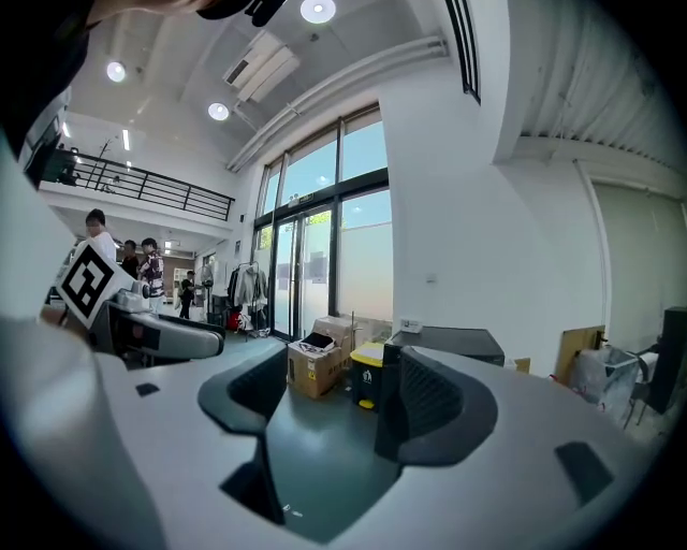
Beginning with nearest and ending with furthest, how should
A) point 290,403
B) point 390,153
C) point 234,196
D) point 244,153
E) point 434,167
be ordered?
point 290,403
point 434,167
point 390,153
point 244,153
point 234,196

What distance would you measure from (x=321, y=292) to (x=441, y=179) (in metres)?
2.151

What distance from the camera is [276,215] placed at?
129.72 inches

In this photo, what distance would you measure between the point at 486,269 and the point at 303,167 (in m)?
3.640

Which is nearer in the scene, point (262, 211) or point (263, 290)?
point (263, 290)

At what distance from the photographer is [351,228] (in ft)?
7.585

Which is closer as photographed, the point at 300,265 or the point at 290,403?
the point at 290,403

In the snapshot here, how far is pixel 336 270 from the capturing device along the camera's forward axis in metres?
2.329

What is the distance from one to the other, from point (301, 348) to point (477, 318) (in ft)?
5.441

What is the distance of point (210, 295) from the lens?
11.637 ft

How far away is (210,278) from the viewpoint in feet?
11.696

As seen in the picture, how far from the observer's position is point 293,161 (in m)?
3.381

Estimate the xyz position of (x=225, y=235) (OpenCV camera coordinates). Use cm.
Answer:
(-341.1, -96.1, 404.8)

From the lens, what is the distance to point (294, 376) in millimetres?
1447

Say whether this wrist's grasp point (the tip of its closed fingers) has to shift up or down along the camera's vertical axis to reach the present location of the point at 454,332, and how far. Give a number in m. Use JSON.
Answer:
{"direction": "down", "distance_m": 0.355}

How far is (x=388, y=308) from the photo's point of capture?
73.36 inches

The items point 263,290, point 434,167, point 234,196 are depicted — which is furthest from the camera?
point 234,196

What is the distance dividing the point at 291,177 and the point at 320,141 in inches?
40.62

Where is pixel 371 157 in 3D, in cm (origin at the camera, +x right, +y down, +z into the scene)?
(43.5, -170.7, 217.3)

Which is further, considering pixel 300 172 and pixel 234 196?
pixel 234 196

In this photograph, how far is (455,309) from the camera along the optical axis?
1250 millimetres

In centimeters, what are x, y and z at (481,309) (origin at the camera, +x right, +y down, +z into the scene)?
(118.6, 35.3, 112.3)

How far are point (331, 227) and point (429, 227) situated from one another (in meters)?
1.467

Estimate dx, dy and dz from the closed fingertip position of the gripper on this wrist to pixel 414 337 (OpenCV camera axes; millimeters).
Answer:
(419, 346, 743)

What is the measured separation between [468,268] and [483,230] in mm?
374

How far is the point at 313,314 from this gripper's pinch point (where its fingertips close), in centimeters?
255.9

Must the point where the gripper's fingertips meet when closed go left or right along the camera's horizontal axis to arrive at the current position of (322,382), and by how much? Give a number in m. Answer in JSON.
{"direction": "left", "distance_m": 0.190}
